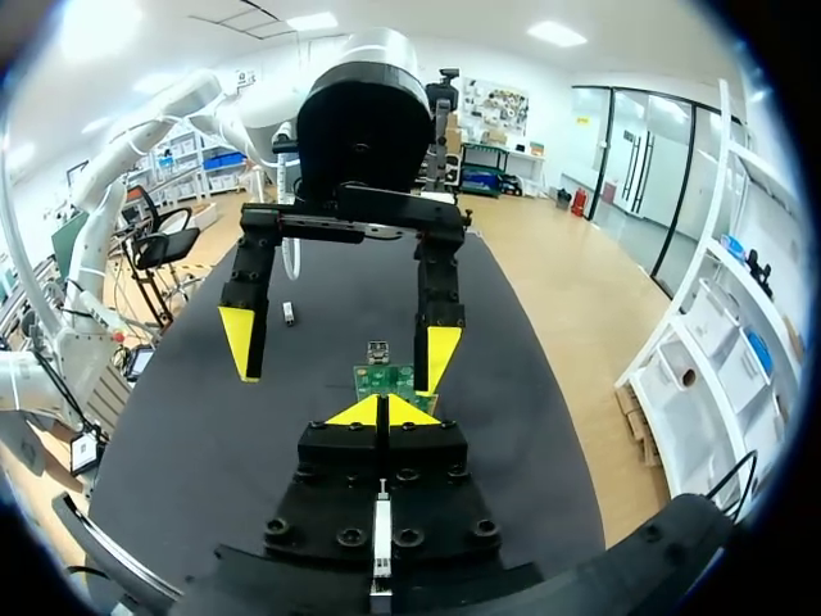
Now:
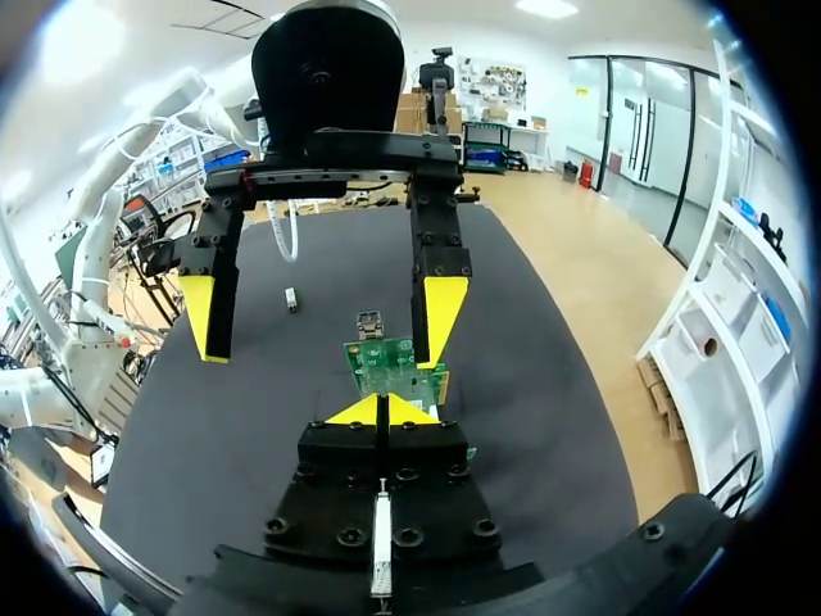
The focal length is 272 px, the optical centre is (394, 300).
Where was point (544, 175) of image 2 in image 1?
[537, 201]
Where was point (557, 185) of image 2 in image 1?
[549, 212]
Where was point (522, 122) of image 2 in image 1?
[521, 147]
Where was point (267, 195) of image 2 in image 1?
[294, 234]
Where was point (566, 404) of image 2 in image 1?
[541, 427]
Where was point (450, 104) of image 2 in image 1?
[452, 125]
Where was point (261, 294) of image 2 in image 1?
hidden
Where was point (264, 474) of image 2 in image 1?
[262, 477]
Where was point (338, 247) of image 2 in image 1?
[336, 265]
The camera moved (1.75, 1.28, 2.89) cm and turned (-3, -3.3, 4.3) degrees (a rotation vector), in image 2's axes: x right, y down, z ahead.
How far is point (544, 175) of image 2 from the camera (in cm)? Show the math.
Match in image 1: (537, 201)
Lens distortion: too large to triangulate
Depth by eye ≈ 328.8 cm
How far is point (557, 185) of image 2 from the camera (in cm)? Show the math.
Match in image 1: (549, 212)
Lens distortion: too large to triangulate
Depth by eye ≈ 293.9 cm
